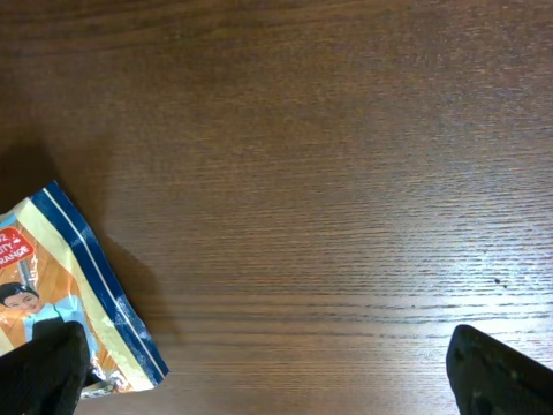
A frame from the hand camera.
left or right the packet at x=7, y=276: left
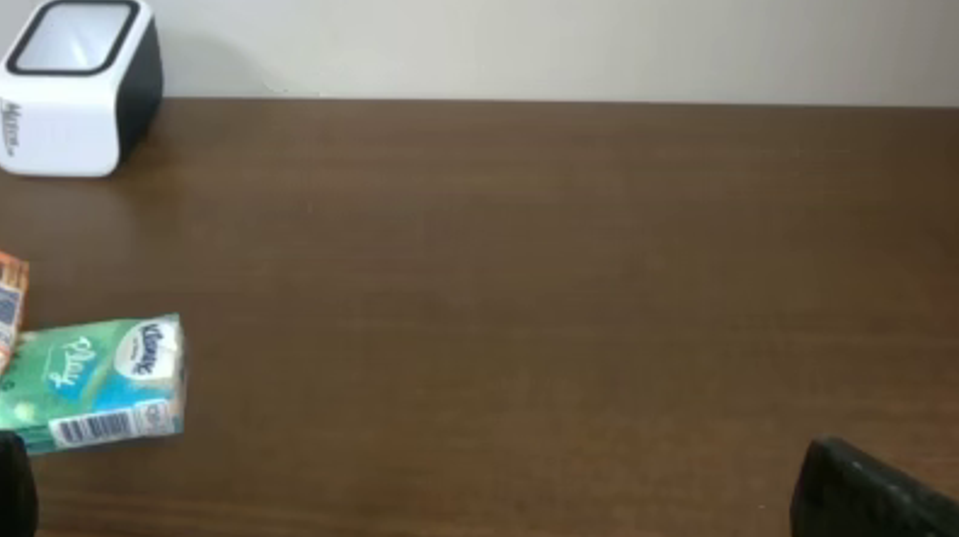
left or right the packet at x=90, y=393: left
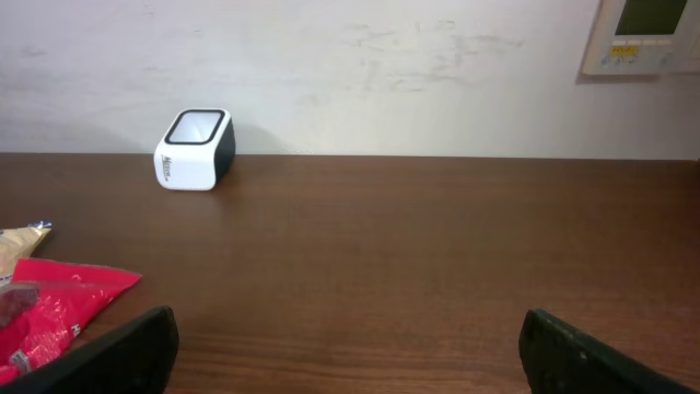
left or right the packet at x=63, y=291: left
